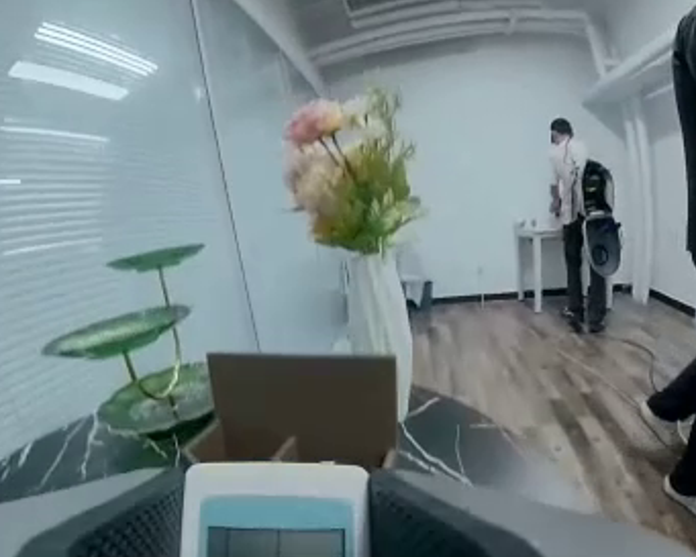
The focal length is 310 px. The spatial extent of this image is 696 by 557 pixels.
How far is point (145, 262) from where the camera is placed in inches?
15.64

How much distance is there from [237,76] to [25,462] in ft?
5.52

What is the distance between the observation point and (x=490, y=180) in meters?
3.20

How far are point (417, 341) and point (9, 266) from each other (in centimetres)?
264.6

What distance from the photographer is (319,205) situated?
11.44 inches

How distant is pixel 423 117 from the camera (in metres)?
3.17

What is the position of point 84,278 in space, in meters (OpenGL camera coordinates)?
(-0.581, 0.018, -0.534)

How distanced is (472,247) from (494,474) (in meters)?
3.36

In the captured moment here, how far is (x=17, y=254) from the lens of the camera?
1.258 feet

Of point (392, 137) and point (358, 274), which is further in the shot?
point (358, 274)

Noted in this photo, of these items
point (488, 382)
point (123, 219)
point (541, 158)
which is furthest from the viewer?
point (541, 158)

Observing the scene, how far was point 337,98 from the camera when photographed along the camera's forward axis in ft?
10.64

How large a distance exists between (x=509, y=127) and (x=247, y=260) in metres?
3.12

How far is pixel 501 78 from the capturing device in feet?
9.63

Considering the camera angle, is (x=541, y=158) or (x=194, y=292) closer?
(x=194, y=292)

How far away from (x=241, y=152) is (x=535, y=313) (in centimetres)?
291.5

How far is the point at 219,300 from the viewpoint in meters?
1.03

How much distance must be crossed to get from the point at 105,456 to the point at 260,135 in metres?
1.58

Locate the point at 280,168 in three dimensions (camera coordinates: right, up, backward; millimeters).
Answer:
(-369, 647, -1739)

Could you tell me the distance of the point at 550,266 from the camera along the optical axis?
322.3cm

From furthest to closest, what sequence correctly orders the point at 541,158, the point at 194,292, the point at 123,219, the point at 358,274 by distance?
1. the point at 541,158
2. the point at 194,292
3. the point at 123,219
4. the point at 358,274

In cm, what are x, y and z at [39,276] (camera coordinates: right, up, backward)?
(-60.5, 2.7, -42.8)

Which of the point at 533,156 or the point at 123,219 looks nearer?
the point at 123,219
